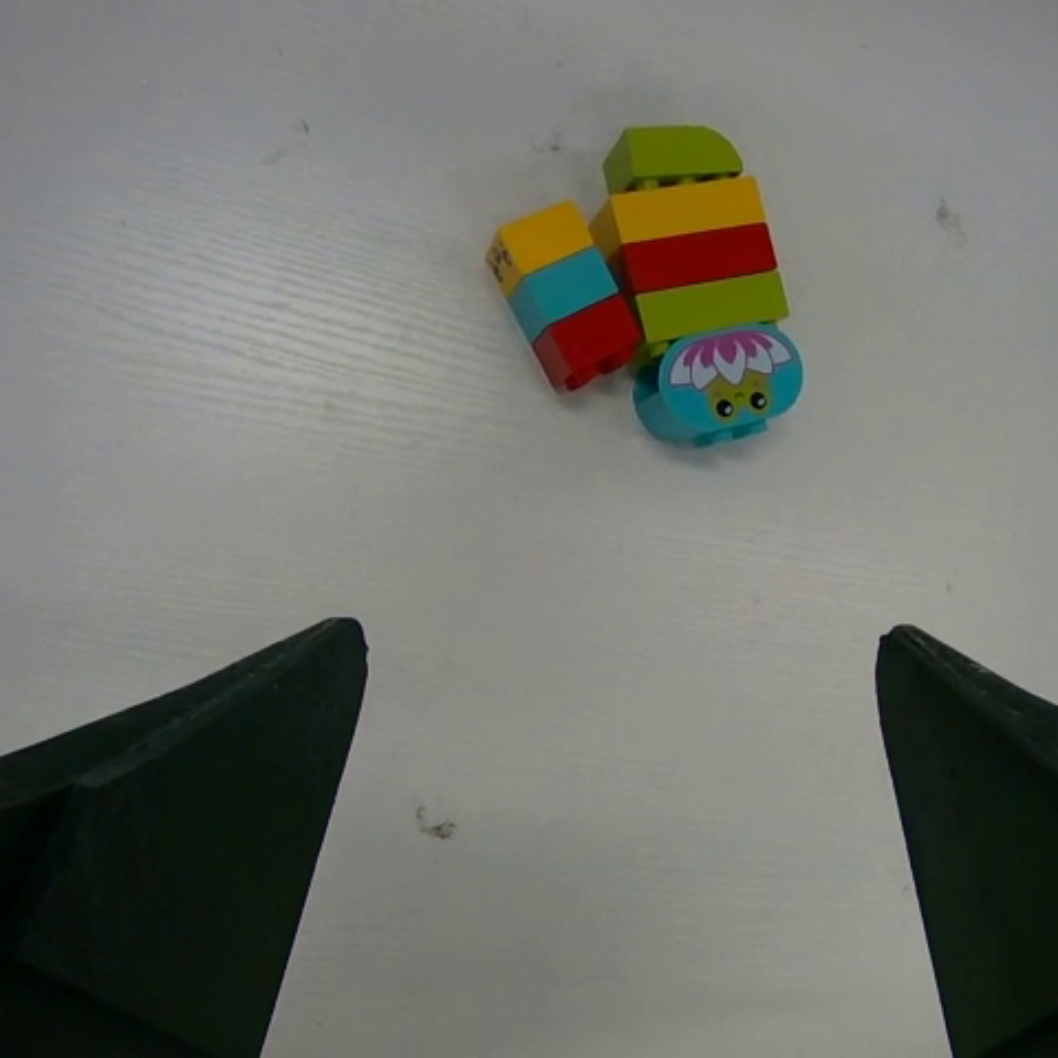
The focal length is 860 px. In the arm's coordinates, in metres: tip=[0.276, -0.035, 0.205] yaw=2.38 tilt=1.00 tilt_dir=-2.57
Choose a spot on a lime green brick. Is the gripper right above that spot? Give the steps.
Lime green brick: pixel (750, 298)
Spot straight below the gripper: (455, 623)
Error right in the picture ≈ 0.106 m
Error up in the picture ≈ 0.128 m
Picture right, in the arm's axes = (cos(yaw), sin(yaw)) = (cos(2.38), sin(2.38)) = (-0.724, 0.690)
Picture up, in the arm's axes = (-sin(yaw), cos(yaw)) = (-0.690, -0.724)
Move = error right × picture right + error up × picture up = 0.106 × (-0.724, 0.690) + 0.128 × (-0.690, -0.724) = (-0.165, -0.020) m
New position = tip + move = (0.276, -0.035) + (-0.165, -0.020) = (0.111, -0.055) m
Length of the move = √((-0.165)² + (-0.020)²) = 0.166 m
Lined up (within 0.02 m)? 0.166 ≥ 0.02, so no
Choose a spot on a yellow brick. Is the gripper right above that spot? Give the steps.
Yellow brick: pixel (538, 241)
Spot straight below the gripper: (455, 623)
Error right in the picture ≈ 0.021 m
Error up in the picture ≈ 0.139 m
Picture right, in the arm's axes = (cos(yaw), sin(yaw)) = (cos(2.38), sin(2.38)) = (-0.724, 0.690)
Picture up, in the arm's axes = (-sin(yaw), cos(yaw)) = (-0.690, -0.724)
Move = error right × picture right + error up × picture up = 0.021 × (-0.724, 0.690) + 0.139 × (-0.690, -0.724) = (-0.111, -0.086) m
New position = tip + move = (0.276, -0.035) + (-0.111, -0.086) = (0.165, -0.121) m
Length of the move = √((-0.111)² + (-0.086)²) = 0.140 m
Lined up (within 0.02 m)? 0.140 ≥ 0.02, so no
